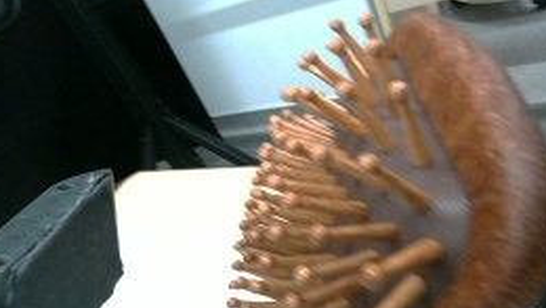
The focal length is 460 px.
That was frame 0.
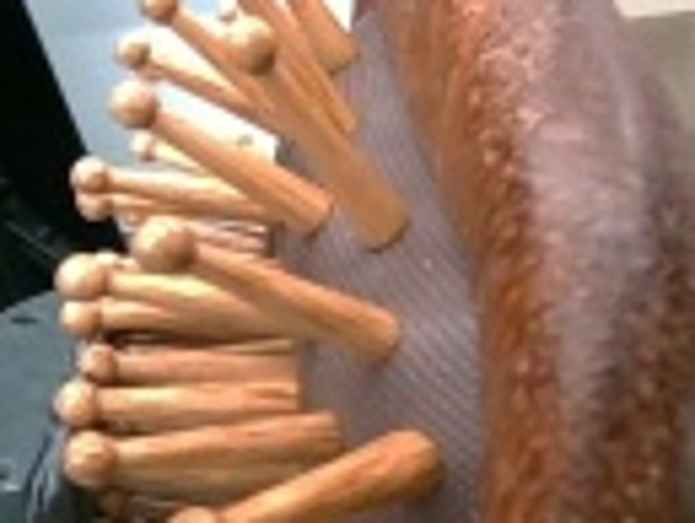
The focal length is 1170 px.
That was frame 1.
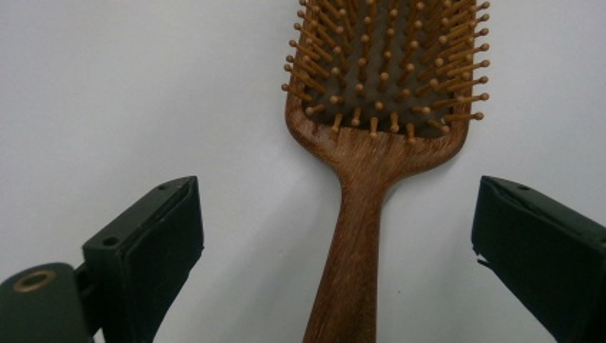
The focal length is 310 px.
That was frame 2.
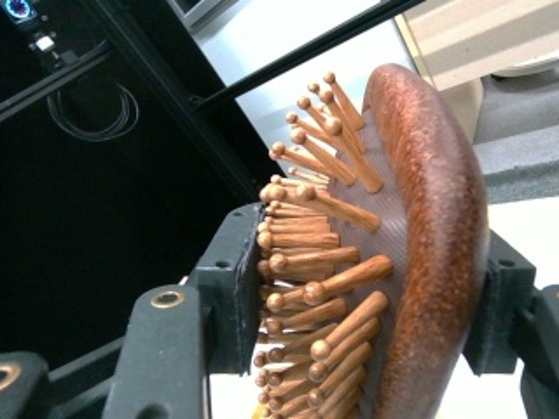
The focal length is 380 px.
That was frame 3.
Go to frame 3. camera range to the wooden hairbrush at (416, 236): 7.0 centimeters
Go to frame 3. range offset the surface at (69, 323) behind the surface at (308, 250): 112.4 centimeters
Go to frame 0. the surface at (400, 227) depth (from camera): 6.6 centimeters
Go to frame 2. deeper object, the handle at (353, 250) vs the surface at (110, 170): The surface at (110, 170)
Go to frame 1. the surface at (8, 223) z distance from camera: 147.0 centimeters
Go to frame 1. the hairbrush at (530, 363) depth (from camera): 7.0 centimeters
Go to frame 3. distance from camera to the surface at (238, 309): 8.6 centimeters
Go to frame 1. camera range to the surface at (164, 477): 9.1 centimeters
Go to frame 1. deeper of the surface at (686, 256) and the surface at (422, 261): The surface at (422, 261)
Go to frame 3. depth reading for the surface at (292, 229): 11.2 centimeters
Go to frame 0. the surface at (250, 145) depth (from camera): 169.3 centimeters
